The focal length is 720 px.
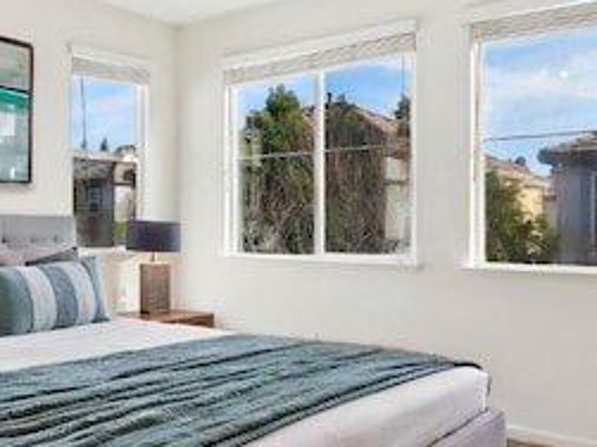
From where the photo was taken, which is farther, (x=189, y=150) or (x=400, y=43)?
(x=189, y=150)

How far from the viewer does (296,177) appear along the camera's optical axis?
16.9ft

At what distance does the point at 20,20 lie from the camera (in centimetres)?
436

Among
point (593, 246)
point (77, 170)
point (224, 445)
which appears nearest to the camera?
point (224, 445)

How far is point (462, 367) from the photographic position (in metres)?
3.20

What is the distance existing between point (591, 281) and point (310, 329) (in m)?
1.75

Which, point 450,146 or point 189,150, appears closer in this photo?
point 450,146

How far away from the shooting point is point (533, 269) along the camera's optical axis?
4.16m

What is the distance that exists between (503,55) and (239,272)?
2.27m

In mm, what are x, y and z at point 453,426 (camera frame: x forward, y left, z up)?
(2884, -572, -785)

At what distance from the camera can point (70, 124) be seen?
15.5 ft

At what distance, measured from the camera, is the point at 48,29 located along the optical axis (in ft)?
14.9

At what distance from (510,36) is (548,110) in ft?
1.51

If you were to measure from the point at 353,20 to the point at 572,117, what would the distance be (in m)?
1.46

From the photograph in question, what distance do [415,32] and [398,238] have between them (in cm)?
127

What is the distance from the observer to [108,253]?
5010 mm

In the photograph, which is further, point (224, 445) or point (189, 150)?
point (189, 150)

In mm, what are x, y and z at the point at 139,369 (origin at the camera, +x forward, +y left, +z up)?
(2705, 624, -567)

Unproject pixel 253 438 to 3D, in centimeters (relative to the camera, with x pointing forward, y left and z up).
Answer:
(202, 14, -61)

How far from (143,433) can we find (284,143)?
3476mm

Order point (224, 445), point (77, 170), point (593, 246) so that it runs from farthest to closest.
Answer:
point (77, 170), point (593, 246), point (224, 445)

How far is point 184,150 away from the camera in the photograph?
5537 mm

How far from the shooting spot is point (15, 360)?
9.28 ft
